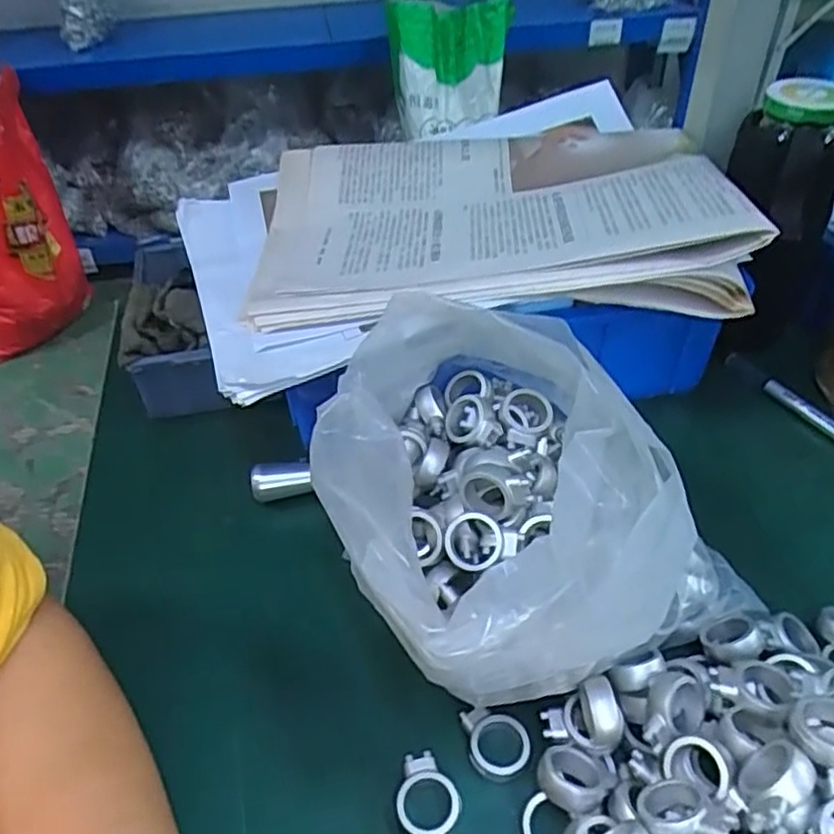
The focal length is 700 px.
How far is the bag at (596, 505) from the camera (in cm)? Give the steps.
Edges: (386, 306), (606, 671)
Real size ≈ 20.3 cm
Size in pixels = √((606 − 386)² + (671 − 306)²) = 426 px
Depth = focal length × real size / size in pixels = 700 × 20.3 / 426 = 33.4 cm
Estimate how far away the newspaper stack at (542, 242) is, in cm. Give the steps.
Edges: (246, 294), (776, 226)
Real size ≈ 33.1 cm
Size in pixels = √((776 − 246)² + (294 − 226)²) = 534 px
Depth = focal length × real size / size in pixels = 700 × 33.1 / 534 = 43.4 cm
